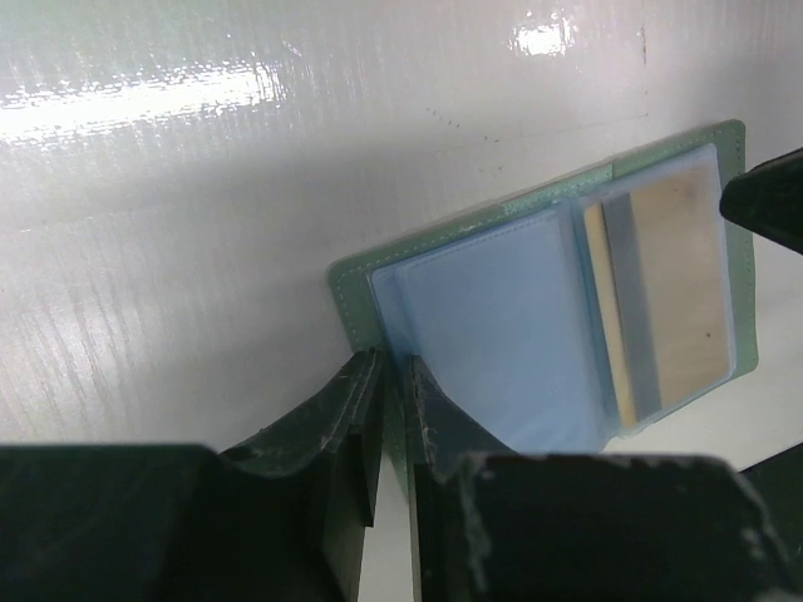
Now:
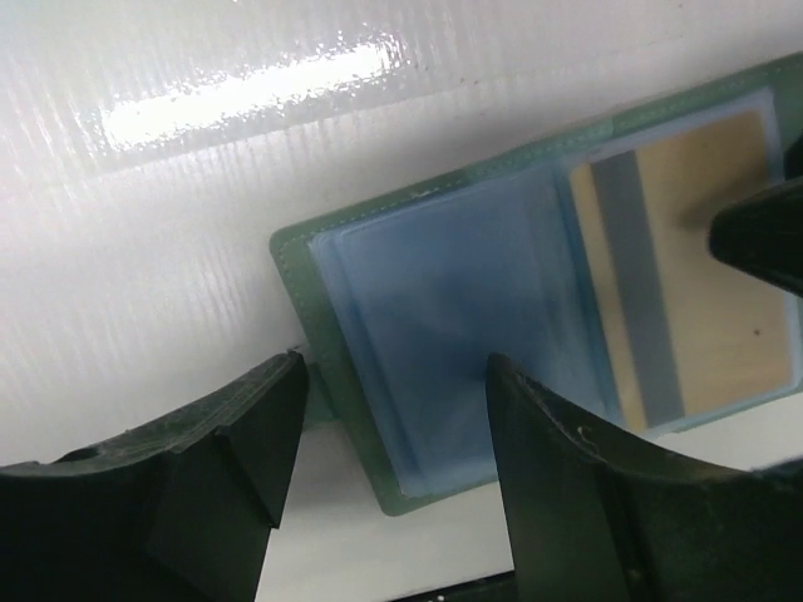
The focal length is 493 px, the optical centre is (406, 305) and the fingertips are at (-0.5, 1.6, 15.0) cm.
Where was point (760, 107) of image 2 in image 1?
[709, 160]
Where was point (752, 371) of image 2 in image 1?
[705, 366]
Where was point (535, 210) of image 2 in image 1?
[557, 243]
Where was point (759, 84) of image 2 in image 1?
[707, 141]
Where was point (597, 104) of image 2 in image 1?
[600, 155]
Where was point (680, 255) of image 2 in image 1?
[660, 278]
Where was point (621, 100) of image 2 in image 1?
[615, 152]
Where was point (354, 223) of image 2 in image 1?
[414, 257]
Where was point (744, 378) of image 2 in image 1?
[700, 372]
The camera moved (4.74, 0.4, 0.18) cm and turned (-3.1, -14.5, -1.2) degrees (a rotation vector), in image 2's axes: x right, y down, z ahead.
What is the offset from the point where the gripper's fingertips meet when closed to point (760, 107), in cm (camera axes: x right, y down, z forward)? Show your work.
Match in image 1: (709, 160)
Lens distortion: small
Without the rotation = (709, 160) rotated by (3.1, 14.5, 1.2) degrees = (932, 102)
Parallax in x = 932 - 760 = 172 px
Pixels from centre = 932 - 406 = 526 px
Depth = (focal length · move right - pixels from centre · move ahead) / parallax = (493 · 4.74 - 526 · 0.18) / 172 = (2336.82 - 94.68) / 172 = 2242.14 / 172 = 13.0 cm
Right of the camera ≈ 9.5 cm
Down from the camera ≈ -5.4 cm
From the fingertips = (right, down, depth) - fingertips = (9.5, -5.4, 13.0) - (-0.5, 1.6, 15.0) = (10.0, -7.0, -2.0) cm
Between the fingers? no
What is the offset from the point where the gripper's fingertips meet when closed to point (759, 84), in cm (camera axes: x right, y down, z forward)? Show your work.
Match in image 1: (707, 141)
Lens distortion: small
Without the rotation = (707, 141) rotated by (3.1, 14.5, 1.2) degrees = (930, 78)
Parallax in x = 930 - 759 = 171 px
Pixels from centre = 930 - 406 = 524 px
Depth = (focal length · move right - pixels from centre · move ahead) / parallax = (493 · 4.74 - 524 · 0.18) / 171 = (2336.82 - 94.32) / 171 = 2242.5 / 171 = 13.1 cm
Right of the camera ≈ 9.5 cm
Down from the camera ≈ -6.0 cm
From the fingertips = (right, down, depth) - fingertips = (9.5, -6.0, 13.1) - (-0.5, 1.6, 15.0) = (10.0, -7.6, -1.9) cm
Between the fingers? no
